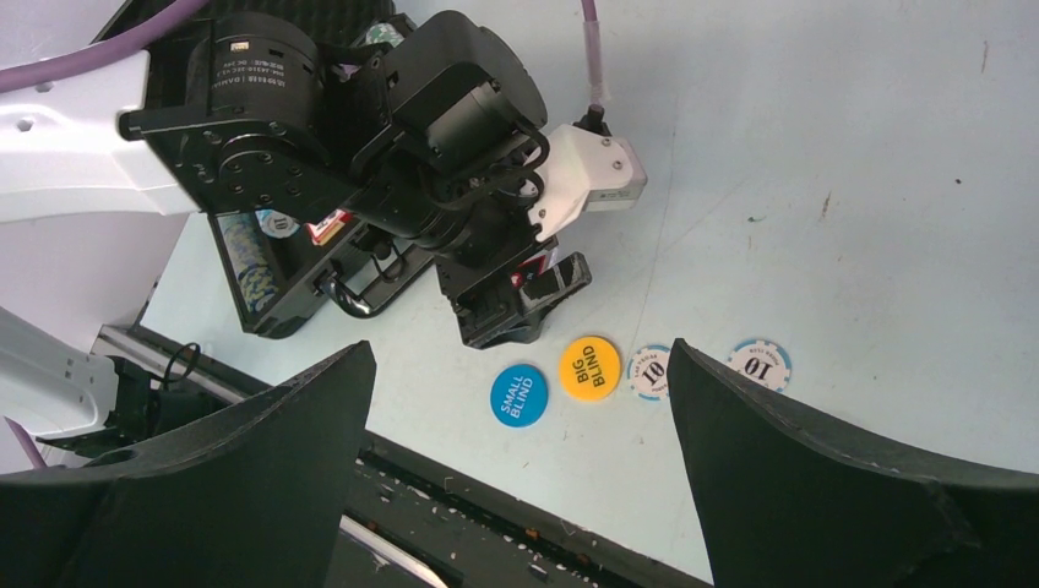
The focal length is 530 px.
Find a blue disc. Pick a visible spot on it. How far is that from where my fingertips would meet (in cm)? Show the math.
Where the fingertips would meet: at (518, 354), depth ~ 14.9 cm
Blue disc: at (521, 386), depth ~ 43.0 cm
Ahead = object depth - fingertip depth = 43.0 - 14.9 = 28.1 cm
Right of the fingertips ~ 0.0 cm
Down from the fingertips ~ 5.8 cm
Distance = sqrt(ahead**2 + right**2 + down**2) = sqrt(28.1**2 + 0.0**2 + 5.8**2) = 28.7 cm
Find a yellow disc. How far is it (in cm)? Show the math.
Position in the image: (589, 361)
Opposite edges: (589, 337), (589, 401)
Span in pixels = 401 - 337 = 64 px
Physical span ~ 4.9 cm
Distance = focal length * physical span / span in pixels = 530 * 4.9 / 64 = 40.6 cm
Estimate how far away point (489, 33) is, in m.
0.24
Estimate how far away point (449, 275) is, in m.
0.37
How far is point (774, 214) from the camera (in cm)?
38.6
